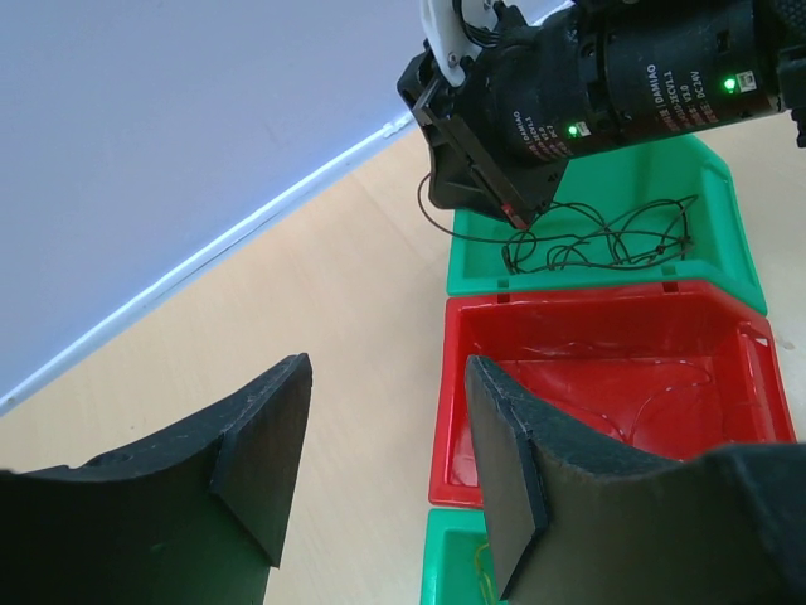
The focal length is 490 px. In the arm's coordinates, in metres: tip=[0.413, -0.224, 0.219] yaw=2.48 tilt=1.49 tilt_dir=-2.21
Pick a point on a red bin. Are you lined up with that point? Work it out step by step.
Red bin: at (664, 366)
Where the gripper would land, going straight down: (503, 505)
Offset right in the image ≈ 0.112 m
Offset up in the image ≈ 0.074 m
Image right, in the arm's axes = (cos(yaw), sin(yaw)) = (cos(2.48), sin(2.48)) = (-0.789, 0.614)
Image up, in the arm's axes = (-sin(yaw), cos(yaw)) = (-0.614, -0.789)
Move = offset right × image right + offset up × image up = 0.112 × (-0.789, 0.614) + 0.074 × (-0.614, -0.789) = (-0.134, 0.010) m
New position = tip + move = (0.413, -0.224) + (-0.134, 0.010) = (0.279, -0.214) m
Length of the move = √((-0.134)² + 0.010²) = 0.134 m
Lined up (within 0.02 m)? 0.134 ≥ 0.02, so no
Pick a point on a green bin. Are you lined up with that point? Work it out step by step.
Green bin: at (617, 182)
Where the gripper would land, going straight down: (503, 505)
Offset right in the image ≈ 0.118 m
Offset up in the image ≈ 0.220 m
Image right, in the arm's axes = (cos(yaw), sin(yaw)) = (cos(2.48), sin(2.48)) = (-0.789, 0.614)
Image up, in the arm's axes = (-sin(yaw), cos(yaw)) = (-0.614, -0.789)
Move = offset right × image right + offset up × image up = 0.118 × (-0.789, 0.614) + 0.220 × (-0.614, -0.789) = (-0.228, -0.101) m
New position = tip + move = (0.413, -0.224) + (-0.228, -0.101) = (0.185, -0.325) m
Length of the move = √((-0.228)² + (-0.101)²) = 0.249 m
Lined up (within 0.02 m)? 0.249 ≥ 0.02, so no
